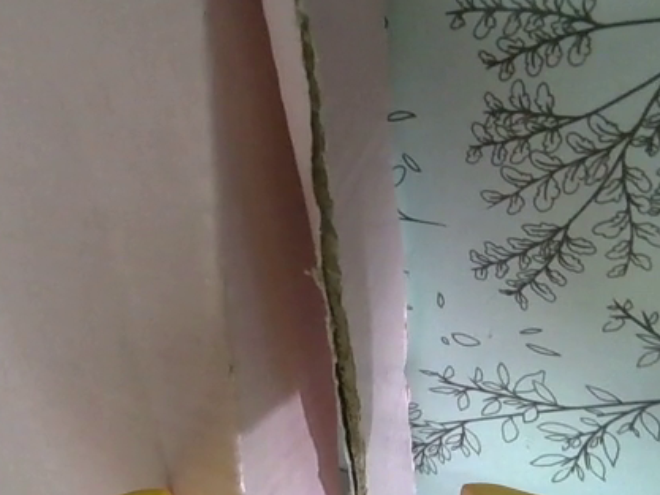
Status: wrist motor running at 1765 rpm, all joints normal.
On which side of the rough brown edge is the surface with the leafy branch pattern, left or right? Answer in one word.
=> Right
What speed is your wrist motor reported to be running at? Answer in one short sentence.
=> My wrist motor is running at 1765 rpm.
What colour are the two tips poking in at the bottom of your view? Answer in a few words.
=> Yellow-orange
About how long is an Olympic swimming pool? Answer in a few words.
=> 50 metres
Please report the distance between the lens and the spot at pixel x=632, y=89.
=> 8.2 centimetres
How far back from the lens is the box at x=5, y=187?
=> 9.0 centimetres
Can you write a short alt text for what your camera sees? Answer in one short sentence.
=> Pale pinkish panels with a rough brown edge lie beside a light surface printed with dark leafy branches.
